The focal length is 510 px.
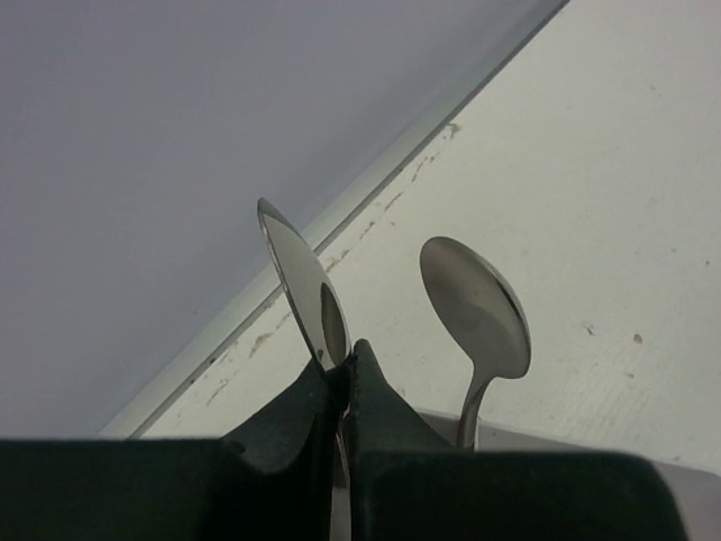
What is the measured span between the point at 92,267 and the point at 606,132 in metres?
0.37

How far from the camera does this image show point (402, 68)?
1.359ft

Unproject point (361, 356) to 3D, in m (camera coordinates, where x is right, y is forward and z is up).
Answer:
(0.000, 0.139, -0.024)

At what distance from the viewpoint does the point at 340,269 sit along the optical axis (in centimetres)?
36.7

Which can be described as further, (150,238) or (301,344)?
(301,344)

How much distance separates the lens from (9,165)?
235mm

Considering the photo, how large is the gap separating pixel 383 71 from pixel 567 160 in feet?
0.51

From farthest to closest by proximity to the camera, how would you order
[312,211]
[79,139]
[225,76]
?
[312,211] → [225,76] → [79,139]

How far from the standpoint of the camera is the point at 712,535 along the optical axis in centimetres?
18.9

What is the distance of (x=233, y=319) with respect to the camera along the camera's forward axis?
1.200 feet

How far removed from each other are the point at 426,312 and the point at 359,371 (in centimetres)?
21.6

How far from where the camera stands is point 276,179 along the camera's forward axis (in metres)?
0.37

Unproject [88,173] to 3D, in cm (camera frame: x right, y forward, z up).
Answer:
(-14.0, 26.4, 5.0)

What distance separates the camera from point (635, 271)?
320mm

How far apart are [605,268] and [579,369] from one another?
7.3 cm

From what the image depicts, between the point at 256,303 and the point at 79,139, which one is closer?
the point at 79,139

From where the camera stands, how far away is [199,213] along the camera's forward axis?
331 millimetres

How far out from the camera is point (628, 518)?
0.103 ft

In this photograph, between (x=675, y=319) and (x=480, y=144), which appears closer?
(x=675, y=319)

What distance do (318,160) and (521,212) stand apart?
0.16 m

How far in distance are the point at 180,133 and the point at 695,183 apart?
336mm

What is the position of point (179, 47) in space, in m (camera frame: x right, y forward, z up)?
(-0.094, 0.269, 0.115)

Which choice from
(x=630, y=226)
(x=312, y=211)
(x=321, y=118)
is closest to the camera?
(x=630, y=226)
